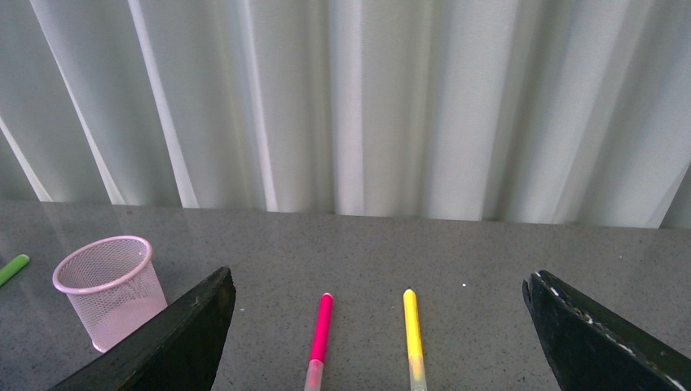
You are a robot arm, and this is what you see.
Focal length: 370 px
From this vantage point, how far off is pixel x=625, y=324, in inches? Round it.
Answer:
approx. 3in
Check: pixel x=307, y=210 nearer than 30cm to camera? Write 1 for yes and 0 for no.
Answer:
0
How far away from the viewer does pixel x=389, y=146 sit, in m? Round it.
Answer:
approx. 0.59m
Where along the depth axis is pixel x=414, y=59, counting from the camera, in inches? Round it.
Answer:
approx. 21in
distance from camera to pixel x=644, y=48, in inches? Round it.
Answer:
approx. 19in
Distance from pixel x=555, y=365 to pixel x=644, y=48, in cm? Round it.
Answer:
approx. 60cm
